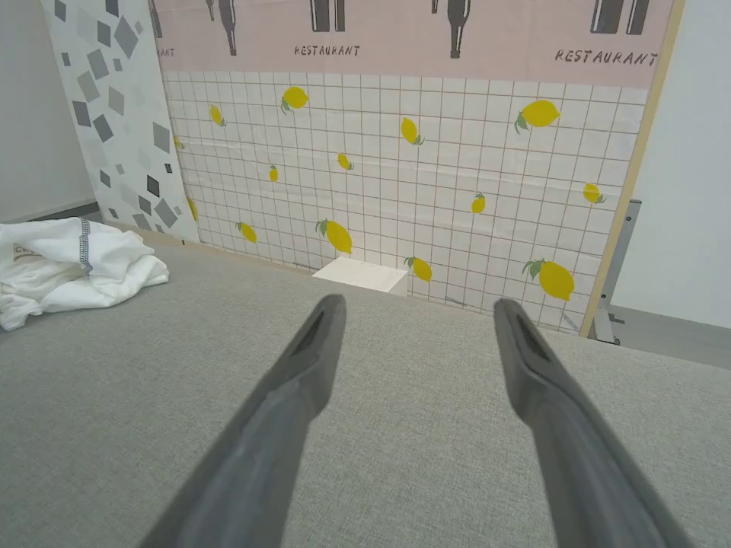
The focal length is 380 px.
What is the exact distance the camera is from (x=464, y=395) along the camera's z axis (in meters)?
0.304

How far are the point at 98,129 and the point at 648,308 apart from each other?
182.9 cm

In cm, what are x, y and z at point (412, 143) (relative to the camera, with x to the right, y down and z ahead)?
(11.0, -30.5, 86.6)

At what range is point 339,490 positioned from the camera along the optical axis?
23.7 cm

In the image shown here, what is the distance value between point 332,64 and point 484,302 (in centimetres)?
68.6

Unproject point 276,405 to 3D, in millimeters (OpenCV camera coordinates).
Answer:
(-17, 25, 74)

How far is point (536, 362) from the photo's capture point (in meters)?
0.079

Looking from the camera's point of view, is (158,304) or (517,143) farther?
(517,143)

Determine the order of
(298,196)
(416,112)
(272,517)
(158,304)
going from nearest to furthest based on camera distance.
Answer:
(272,517) → (158,304) → (416,112) → (298,196)

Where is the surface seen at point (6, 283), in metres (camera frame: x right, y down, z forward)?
(-0.373, 0.010, 0.412)

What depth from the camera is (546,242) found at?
2.636 feet

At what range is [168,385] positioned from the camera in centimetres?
33.0

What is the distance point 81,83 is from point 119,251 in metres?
1.236

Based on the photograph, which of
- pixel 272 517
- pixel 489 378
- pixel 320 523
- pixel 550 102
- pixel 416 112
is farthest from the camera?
pixel 416 112

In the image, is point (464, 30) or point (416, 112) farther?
point (416, 112)

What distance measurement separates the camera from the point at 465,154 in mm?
815

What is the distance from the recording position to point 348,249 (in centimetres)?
108.4

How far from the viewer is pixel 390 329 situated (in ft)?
1.301

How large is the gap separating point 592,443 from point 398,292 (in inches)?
36.16

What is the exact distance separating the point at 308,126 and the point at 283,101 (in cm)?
9.2

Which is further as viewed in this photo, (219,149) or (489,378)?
(219,149)

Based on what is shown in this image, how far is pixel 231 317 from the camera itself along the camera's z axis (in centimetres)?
42.5

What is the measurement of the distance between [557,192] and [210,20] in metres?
0.961
